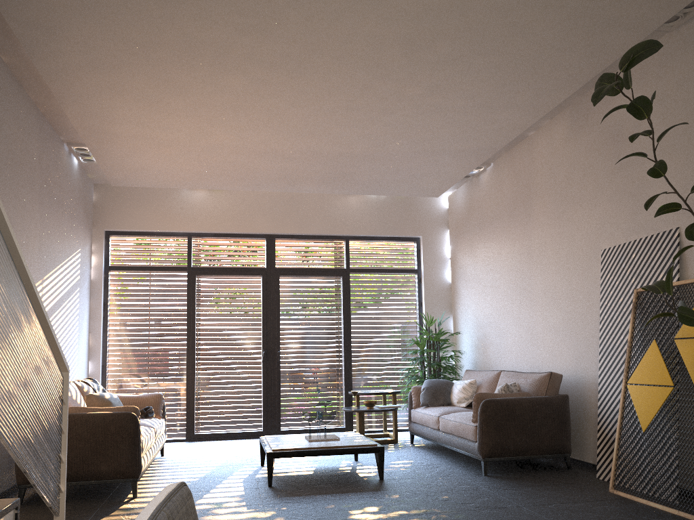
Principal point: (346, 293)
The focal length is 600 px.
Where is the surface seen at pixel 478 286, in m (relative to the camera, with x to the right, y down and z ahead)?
(1.78, -0.08, 8.13)

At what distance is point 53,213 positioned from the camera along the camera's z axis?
632 cm

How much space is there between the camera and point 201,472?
5.89 metres

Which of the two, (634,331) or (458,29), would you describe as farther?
(634,331)

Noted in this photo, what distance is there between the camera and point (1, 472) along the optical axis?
4.85m

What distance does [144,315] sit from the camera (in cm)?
834

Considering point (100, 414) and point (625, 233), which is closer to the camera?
point (100, 414)

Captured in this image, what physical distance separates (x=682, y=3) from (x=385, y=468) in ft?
14.8

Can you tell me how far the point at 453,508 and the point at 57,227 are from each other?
4987 mm

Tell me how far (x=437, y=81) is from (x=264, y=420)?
525cm

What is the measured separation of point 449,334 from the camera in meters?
8.33

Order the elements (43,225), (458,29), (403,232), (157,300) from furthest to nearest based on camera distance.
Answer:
1. (403,232)
2. (157,300)
3. (43,225)
4. (458,29)

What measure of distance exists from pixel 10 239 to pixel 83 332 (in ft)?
19.0

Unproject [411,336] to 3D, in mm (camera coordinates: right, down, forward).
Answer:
(968, 653, 9073)

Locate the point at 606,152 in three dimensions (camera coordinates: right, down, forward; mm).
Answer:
(2340, -1268, 5417)

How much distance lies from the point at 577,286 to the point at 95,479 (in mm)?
4653

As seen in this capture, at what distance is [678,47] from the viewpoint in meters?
4.56

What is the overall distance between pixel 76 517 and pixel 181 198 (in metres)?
5.14

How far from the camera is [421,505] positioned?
173 inches

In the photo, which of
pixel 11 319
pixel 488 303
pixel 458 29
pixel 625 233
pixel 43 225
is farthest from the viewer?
pixel 488 303

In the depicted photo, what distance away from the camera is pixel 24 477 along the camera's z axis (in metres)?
4.66

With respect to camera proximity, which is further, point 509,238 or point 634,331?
point 509,238

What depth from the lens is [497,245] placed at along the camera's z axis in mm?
7587
